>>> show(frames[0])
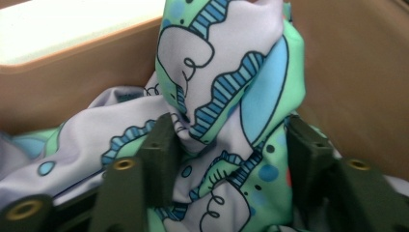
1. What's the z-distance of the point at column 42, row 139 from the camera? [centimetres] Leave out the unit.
9.9
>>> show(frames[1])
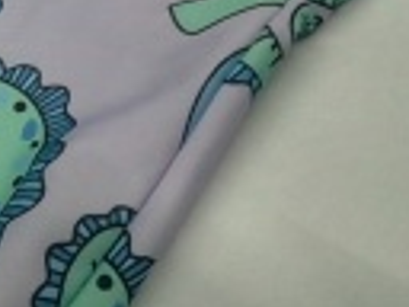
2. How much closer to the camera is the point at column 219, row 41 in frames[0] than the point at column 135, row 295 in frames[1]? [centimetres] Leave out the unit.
6.4
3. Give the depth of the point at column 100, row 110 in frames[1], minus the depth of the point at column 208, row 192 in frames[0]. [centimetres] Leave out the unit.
6.8
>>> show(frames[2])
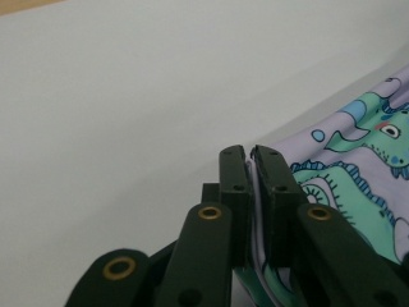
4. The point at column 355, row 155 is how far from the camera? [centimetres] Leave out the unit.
14.0
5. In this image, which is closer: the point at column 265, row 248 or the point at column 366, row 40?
point at column 265, row 248
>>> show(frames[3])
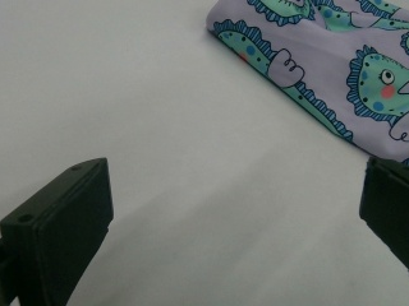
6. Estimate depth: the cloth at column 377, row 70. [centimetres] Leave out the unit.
16.2
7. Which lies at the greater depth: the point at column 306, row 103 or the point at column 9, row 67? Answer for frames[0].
point at column 306, row 103
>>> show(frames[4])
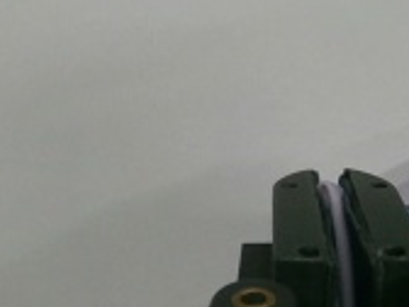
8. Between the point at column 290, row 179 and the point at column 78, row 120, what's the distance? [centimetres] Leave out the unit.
7.3
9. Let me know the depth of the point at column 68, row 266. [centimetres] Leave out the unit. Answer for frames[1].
12.5
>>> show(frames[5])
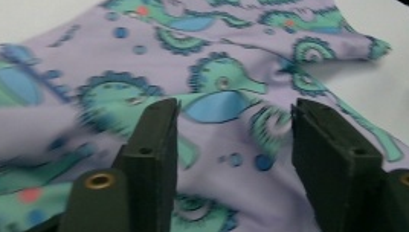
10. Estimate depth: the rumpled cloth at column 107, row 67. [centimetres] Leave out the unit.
20.3
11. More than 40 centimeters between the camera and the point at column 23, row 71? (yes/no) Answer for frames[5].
No.
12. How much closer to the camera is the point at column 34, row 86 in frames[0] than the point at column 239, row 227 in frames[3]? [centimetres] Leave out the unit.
3.1
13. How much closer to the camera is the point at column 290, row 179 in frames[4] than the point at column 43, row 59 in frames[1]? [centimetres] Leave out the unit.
5.4
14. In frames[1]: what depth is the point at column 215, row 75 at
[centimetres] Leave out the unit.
14.9
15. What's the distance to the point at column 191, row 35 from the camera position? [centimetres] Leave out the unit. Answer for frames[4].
17.8
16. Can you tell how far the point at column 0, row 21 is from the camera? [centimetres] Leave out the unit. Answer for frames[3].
17.5
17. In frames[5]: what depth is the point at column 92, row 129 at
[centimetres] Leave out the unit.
17.5
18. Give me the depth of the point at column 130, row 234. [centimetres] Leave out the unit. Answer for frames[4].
13.3
